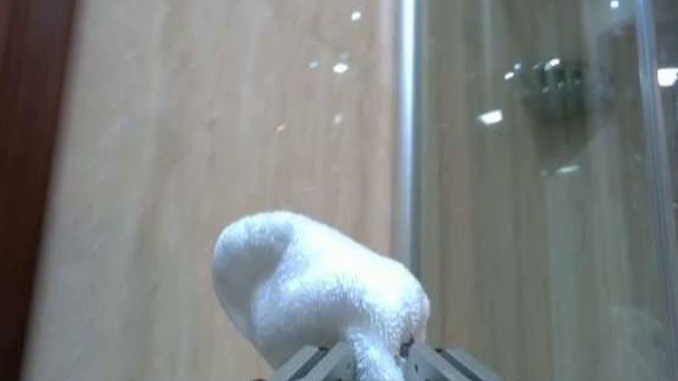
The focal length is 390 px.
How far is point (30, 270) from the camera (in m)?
0.317
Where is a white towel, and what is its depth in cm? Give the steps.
Position in the image: (295, 283)
Edge pixels: (215, 252), (399, 347)
Apparent span = sqrt((399 - 215)^2 + (347 - 252)^2) = 207 px
True span ≈ 11.0 cm
Distance = focal length * true span / apparent span = 390 * 11.0 / 207 = 20.7 cm
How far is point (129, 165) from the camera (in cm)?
39.7
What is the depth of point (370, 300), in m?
0.183
